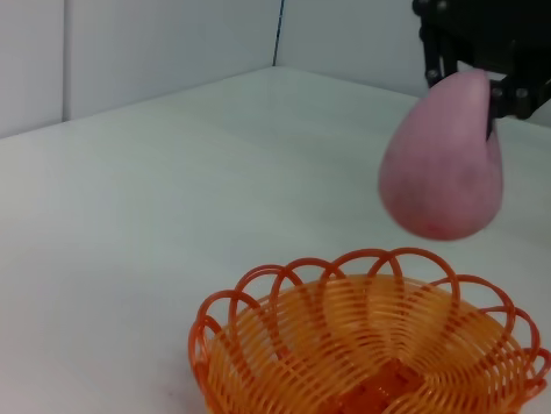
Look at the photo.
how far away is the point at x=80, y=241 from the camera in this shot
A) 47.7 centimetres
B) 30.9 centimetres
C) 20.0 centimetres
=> A
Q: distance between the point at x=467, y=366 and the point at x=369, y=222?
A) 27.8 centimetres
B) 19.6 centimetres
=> B
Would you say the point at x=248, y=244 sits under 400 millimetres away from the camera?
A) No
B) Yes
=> A
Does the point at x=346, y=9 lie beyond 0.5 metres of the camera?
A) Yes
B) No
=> A
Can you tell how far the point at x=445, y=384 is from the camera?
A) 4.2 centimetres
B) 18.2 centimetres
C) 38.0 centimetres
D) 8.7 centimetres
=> C
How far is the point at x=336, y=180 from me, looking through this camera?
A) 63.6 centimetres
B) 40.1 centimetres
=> A
